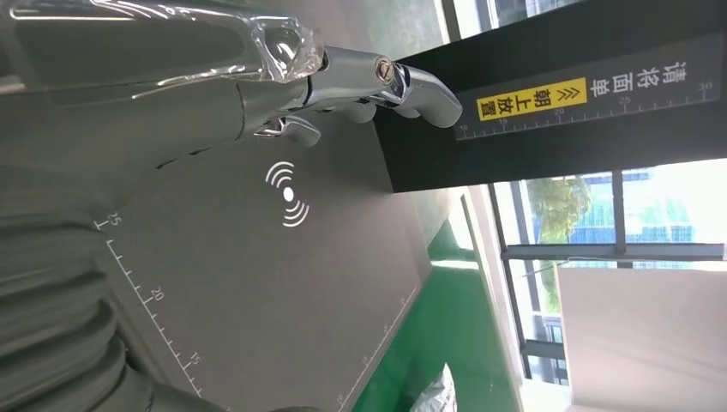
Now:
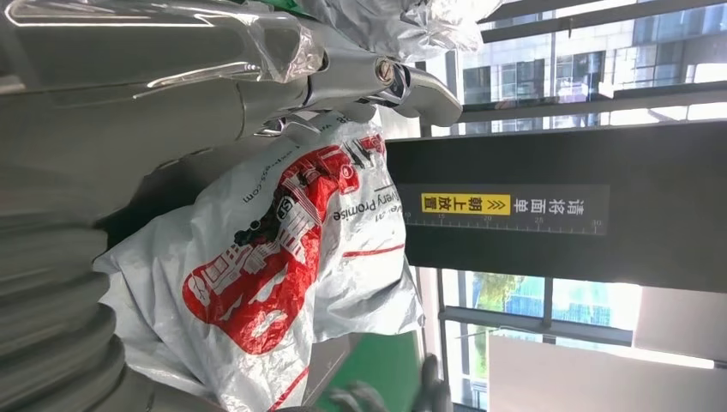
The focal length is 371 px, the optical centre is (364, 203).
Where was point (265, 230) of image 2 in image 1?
moved
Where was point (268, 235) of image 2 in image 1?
moved
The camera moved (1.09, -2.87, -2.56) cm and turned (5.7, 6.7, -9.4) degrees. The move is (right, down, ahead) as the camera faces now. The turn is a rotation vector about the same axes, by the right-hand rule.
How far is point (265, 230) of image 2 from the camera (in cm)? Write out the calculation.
Match in image 1: it moved, so can't triangulate
Depth by eye ≈ 19.6 cm
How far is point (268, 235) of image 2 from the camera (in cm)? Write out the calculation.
Match in image 1: it moved, so can't triangulate
Depth by eye ≈ 19.4 cm
